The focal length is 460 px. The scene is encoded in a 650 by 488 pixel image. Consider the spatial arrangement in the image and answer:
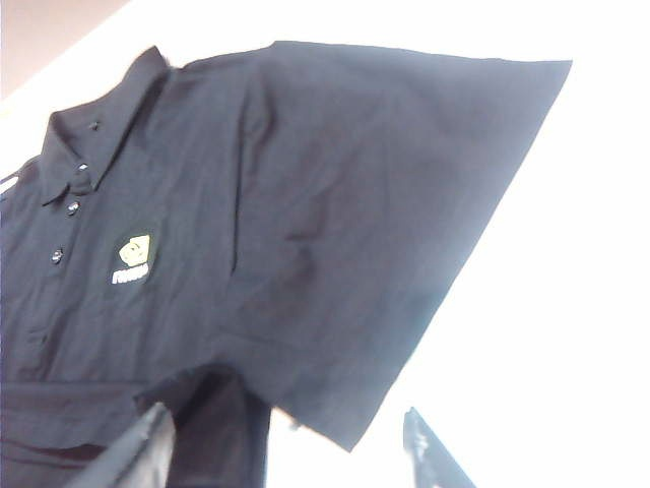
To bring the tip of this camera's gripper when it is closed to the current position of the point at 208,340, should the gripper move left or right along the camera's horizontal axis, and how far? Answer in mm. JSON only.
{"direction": "left", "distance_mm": 59}

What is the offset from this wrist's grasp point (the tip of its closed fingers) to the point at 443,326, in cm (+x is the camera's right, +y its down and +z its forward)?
(5.3, -0.4, 8.6)

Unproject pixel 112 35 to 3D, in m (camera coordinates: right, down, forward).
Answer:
(-0.252, -0.239, 0.534)

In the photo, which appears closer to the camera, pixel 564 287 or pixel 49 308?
pixel 564 287

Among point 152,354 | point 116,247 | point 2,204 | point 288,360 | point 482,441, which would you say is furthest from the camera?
point 2,204

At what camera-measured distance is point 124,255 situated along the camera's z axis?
13.60 inches

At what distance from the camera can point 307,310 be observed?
0.225 meters

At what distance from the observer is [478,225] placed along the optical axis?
18.9cm

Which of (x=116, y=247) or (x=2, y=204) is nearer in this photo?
(x=116, y=247)

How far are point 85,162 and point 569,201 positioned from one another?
0.433m

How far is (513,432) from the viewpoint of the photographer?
155 millimetres

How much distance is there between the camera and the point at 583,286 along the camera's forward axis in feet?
0.520

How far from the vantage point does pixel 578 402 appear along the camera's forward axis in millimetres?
147

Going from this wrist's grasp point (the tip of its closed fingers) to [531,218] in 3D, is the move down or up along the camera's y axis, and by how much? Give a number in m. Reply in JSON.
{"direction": "up", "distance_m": 0.047}

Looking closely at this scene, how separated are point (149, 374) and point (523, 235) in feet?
0.735

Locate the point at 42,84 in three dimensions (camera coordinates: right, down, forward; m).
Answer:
(-0.388, -0.212, 0.623)

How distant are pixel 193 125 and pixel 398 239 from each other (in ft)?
0.717

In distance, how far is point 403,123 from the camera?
0.763 ft

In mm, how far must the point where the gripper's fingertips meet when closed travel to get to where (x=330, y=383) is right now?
110

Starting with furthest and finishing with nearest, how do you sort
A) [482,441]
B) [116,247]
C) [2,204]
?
1. [2,204]
2. [116,247]
3. [482,441]

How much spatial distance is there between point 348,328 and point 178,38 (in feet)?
1.156

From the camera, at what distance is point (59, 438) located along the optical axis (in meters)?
0.304

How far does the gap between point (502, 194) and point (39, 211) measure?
468mm

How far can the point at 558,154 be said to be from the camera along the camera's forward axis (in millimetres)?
181

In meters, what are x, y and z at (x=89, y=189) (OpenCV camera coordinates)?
(-0.217, -0.048, 0.417)

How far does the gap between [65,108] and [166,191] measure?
0.989ft

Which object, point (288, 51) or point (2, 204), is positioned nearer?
point (288, 51)
